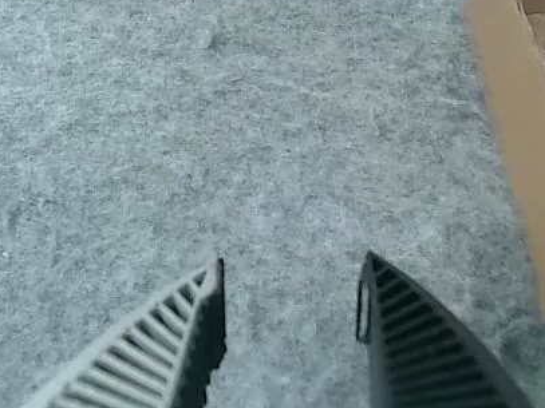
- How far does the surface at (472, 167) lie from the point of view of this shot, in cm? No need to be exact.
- Approximately 24 centimeters.
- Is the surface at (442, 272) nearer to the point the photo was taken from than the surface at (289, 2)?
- Yep.
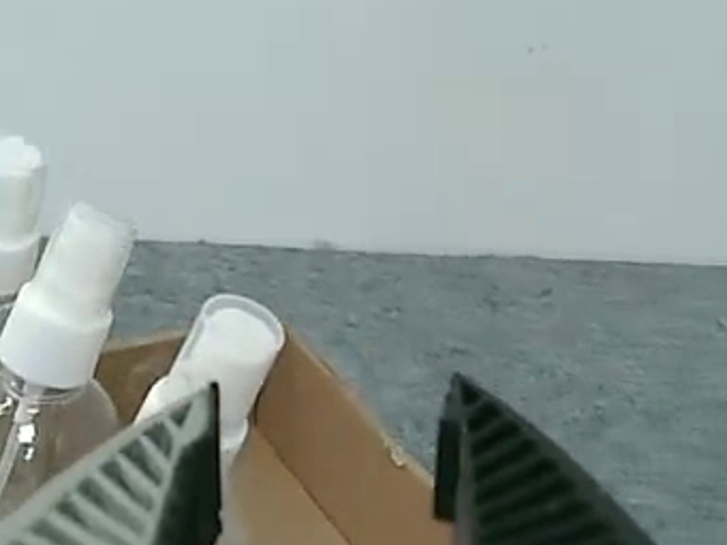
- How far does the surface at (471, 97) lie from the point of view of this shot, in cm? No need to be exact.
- Approximately 54 centimeters.
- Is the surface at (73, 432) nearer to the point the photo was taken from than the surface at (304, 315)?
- Yep.
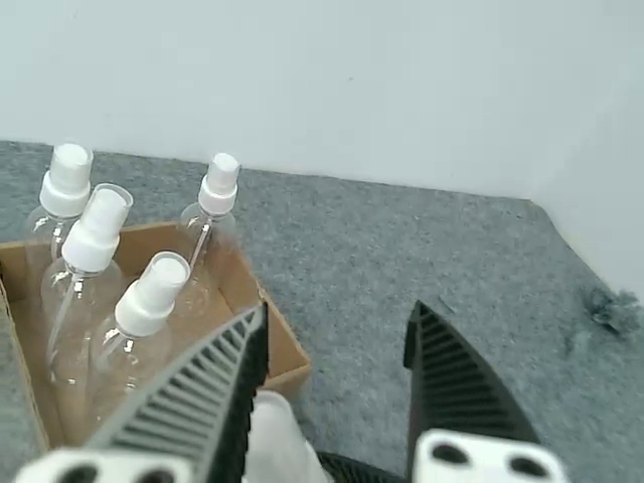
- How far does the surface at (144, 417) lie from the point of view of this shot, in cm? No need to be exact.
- Approximately 8 centimeters.
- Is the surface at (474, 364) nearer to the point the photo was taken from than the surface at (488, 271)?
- Yep.
